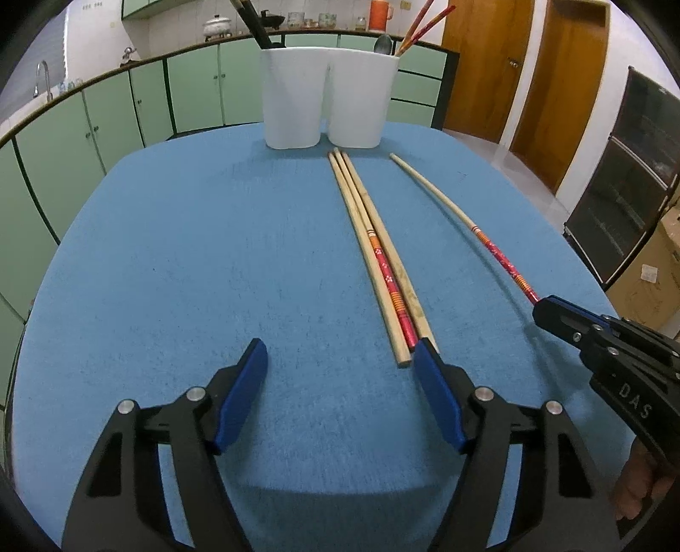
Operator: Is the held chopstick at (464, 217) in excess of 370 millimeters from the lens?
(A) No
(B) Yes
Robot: (A) No
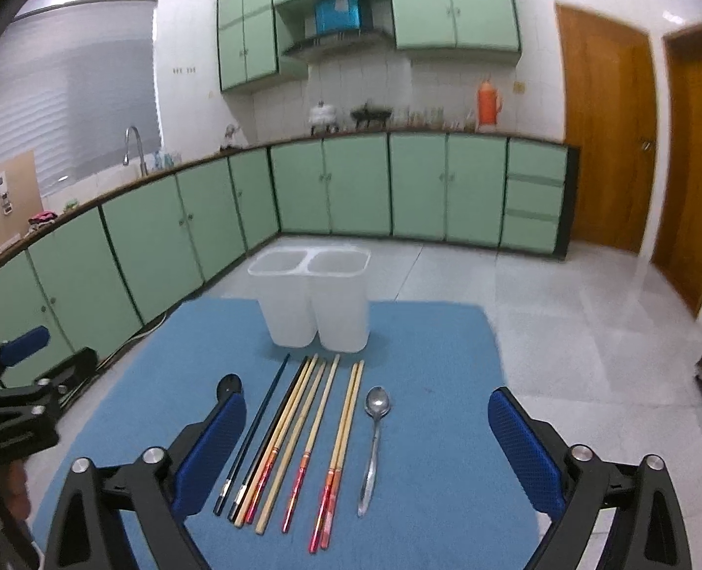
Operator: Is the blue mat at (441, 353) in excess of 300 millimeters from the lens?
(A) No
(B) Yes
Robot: (B) Yes
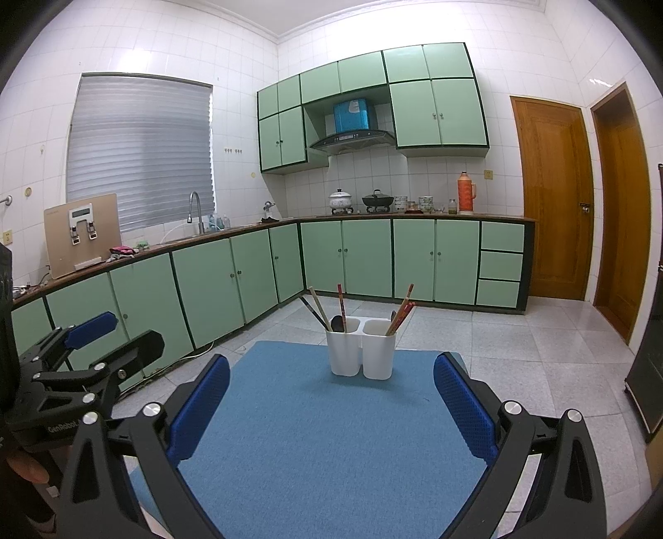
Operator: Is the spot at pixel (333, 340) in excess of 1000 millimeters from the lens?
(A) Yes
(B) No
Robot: (B) No
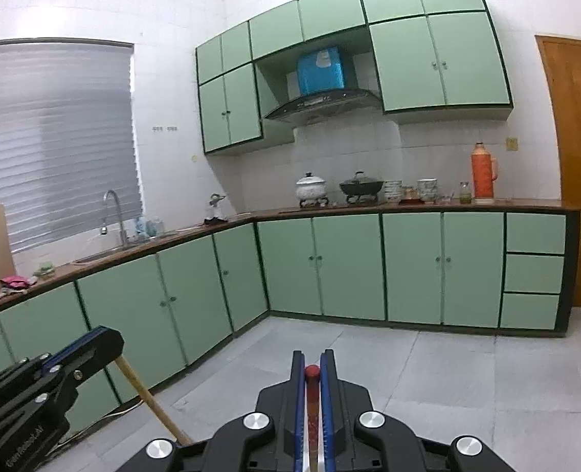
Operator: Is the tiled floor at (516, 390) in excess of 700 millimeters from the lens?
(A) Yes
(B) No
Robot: (A) Yes
